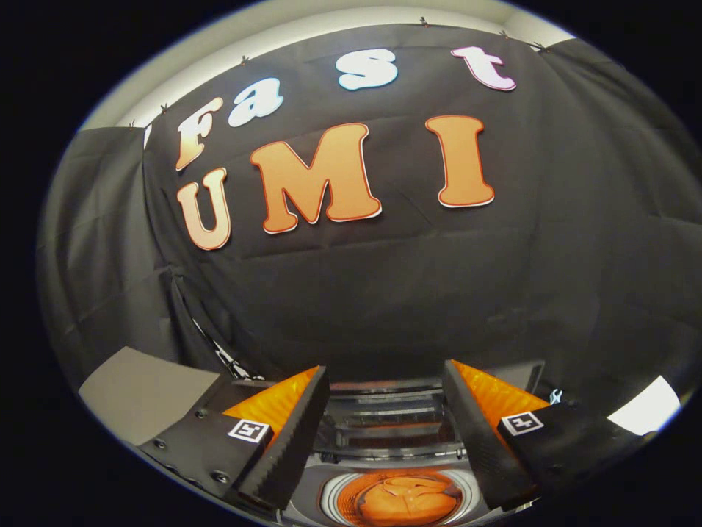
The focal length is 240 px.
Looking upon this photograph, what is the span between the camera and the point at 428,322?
69.5 centimetres

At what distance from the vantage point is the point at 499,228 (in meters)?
0.56

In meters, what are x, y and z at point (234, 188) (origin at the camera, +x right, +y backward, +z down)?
(-0.401, -0.691, -0.285)

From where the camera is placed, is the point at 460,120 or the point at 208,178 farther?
the point at 208,178

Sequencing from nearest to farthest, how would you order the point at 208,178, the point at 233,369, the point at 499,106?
the point at 499,106 → the point at 208,178 → the point at 233,369

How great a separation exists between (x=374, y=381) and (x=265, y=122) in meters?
1.16

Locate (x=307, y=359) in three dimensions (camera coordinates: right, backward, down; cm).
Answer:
(-19.2, -89.3, 45.1)

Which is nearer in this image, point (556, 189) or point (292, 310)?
point (556, 189)

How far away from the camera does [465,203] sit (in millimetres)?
559

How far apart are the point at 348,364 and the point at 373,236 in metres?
0.57

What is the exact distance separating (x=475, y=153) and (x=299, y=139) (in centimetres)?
50.6

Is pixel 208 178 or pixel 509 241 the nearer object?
pixel 509 241

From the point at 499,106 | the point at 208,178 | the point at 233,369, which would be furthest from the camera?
the point at 233,369

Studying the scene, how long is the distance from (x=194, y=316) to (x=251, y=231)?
0.59 metres

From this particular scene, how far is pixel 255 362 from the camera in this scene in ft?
3.49

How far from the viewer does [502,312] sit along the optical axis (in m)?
0.63

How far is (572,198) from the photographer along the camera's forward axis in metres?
0.45

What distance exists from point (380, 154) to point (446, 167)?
179mm

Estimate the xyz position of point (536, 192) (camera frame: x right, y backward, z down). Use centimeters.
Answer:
(51.6, -48.9, -23.8)

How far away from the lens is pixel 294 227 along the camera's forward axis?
0.68m

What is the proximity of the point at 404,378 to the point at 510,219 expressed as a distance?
0.75 m

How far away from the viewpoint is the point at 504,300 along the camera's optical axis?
61.5cm

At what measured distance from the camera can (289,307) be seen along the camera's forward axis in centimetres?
79.7
